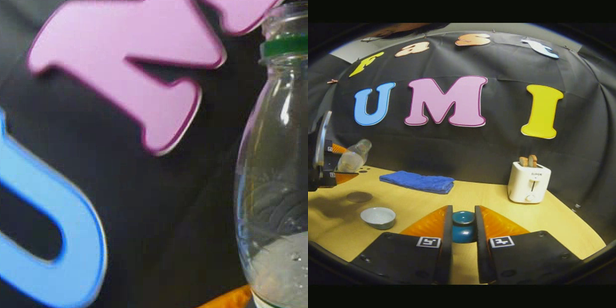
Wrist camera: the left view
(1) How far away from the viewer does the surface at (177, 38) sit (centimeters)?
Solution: 44.4cm
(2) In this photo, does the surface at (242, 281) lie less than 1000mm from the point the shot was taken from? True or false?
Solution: true
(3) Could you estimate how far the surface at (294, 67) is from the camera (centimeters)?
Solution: 8.4cm
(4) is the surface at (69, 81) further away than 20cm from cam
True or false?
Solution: true
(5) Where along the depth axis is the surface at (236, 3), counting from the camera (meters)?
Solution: 0.427m
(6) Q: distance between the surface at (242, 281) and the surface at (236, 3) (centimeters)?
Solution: 50.1cm
